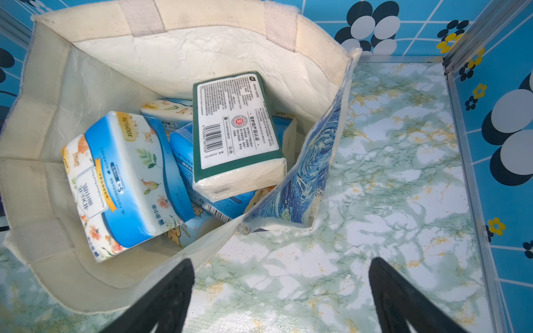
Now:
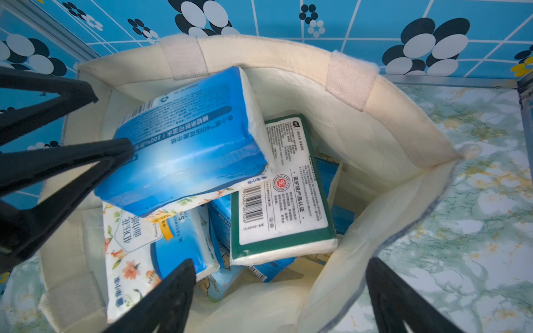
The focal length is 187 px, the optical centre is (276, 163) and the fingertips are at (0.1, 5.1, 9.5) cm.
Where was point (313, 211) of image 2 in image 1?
[267, 140]
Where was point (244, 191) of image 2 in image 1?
[205, 129]
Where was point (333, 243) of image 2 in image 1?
[283, 161]
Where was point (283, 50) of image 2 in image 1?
[228, 5]
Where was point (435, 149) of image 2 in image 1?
[338, 60]
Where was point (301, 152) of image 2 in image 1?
[257, 98]
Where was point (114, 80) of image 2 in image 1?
[72, 35]
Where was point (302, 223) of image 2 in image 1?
[257, 148]
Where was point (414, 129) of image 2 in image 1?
[327, 51]
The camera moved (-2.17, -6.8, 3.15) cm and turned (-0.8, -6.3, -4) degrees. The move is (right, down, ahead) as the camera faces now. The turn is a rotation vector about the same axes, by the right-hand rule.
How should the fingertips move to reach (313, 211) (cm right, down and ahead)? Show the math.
In image 1: (267, 140)
Lens distortion: small
Corrected for the turn = (267, 140) rotated by (0.8, 6.3, 4) degrees = (289, 137)
Parallax in y = 137 - 211 = -74 px
Pixels from centre = 137 - 163 = -26 px
Depth = (focal length * move down - pixels from centre * move ahead) / parallax = (187 * (-6.8) - (-26) * 3.15) / (-74) = (-1271.6 - (-81.9)) / (-74) = -1189.7 / (-74) = 16.1 cm
Right of the camera ≈ 3.2 cm
Down from the camera ≈ 3.9 cm
Offset = (right, down, depth) - fingertips = (3.2, 3.9, 16.1) - (0.1, 5.1, 9.5) = (3.1, -1.2, 6.6) cm
Between the fingers? no
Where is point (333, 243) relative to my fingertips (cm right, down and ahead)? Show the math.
In image 1: (283, 161)
Lens distortion: small
Corrected for the turn = (283, 161) rotated by (0.8, 6.3, 4) degrees = (304, 160)
Parallax in y = 160 - 243 = -83 px
Pixels from centre = 160 - 163 = -3 px
Depth = (focal length * move down - pixels from centre * move ahead) / parallax = (187 * (-6.8) - (-3) * 3.15) / (-83) = (-1271.6 - (-9.45)) / (-83) = -1262.15 / (-83) = 15.2 cm
Right of the camera ≈ 4.6 cm
Down from the camera ≈ 6.1 cm
Offset = (right, down, depth) - fingertips = (4.6, 6.1, 15.2) - (0.1, 5.1, 9.5) = (4.5, 1.0, 5.7) cm
Between the fingers? no
